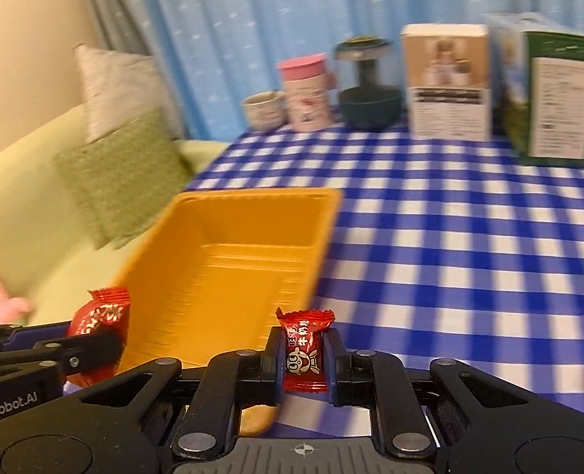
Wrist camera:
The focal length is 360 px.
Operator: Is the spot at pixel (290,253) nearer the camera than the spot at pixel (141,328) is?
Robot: no
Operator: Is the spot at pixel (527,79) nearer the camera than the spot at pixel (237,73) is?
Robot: yes
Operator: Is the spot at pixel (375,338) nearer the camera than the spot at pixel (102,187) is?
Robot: yes
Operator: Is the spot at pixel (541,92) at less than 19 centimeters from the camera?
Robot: no
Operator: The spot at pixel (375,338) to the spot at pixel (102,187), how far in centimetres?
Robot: 110.5 centimeters
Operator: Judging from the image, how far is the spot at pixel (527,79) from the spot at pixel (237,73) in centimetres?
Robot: 98.7 centimeters
